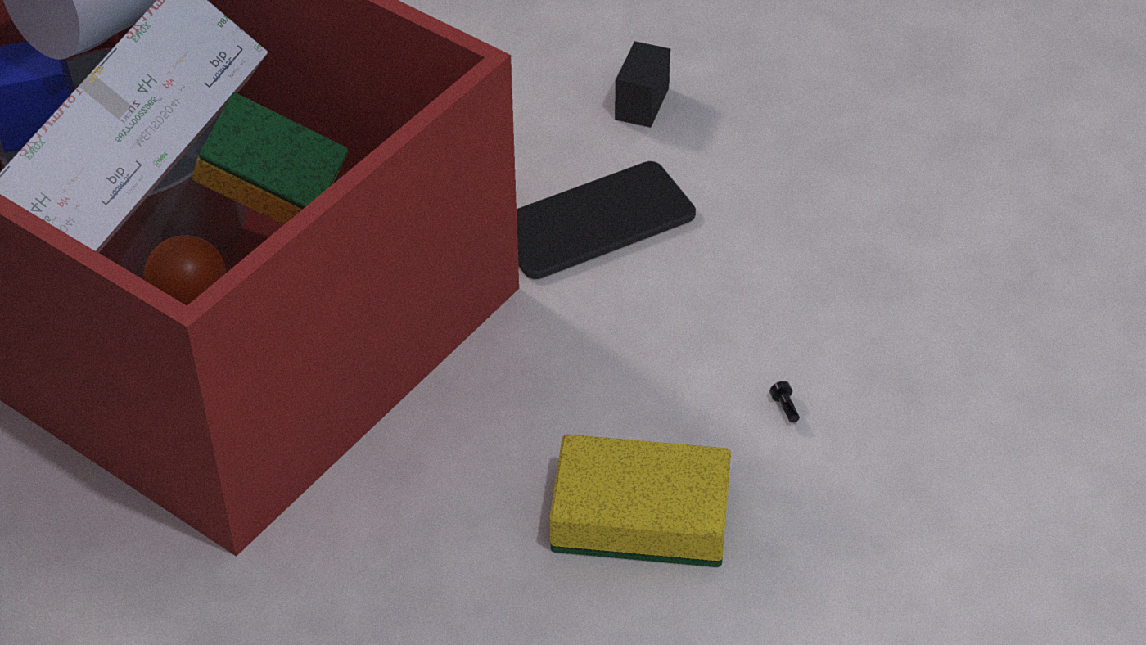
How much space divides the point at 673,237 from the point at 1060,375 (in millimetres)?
300

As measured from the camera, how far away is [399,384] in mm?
1393

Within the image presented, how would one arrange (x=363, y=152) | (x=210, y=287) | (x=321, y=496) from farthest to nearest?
1. (x=363, y=152)
2. (x=321, y=496)
3. (x=210, y=287)

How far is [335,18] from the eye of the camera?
139.3 centimetres

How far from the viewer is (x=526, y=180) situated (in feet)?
5.106

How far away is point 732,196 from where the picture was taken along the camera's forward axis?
60.76 inches

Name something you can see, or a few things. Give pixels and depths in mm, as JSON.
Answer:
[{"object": "cube", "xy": [29, 92], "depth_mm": 1399}, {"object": "block", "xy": [642, 83], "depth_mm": 1569}]

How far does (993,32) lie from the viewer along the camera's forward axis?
5.495 ft

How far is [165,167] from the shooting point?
52.34 inches

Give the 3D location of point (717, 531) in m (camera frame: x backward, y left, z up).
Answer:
(-1.283, -0.092, -0.133)

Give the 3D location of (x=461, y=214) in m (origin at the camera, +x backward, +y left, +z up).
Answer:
(-1.357, 0.075, 0.073)

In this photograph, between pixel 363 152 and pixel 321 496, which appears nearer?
pixel 321 496

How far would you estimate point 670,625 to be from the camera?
4.191 ft

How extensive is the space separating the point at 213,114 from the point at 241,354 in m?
0.211

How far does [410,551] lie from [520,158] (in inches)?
15.04

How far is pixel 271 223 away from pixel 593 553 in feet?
1.281

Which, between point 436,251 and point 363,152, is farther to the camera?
point 363,152

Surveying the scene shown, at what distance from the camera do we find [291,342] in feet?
4.114
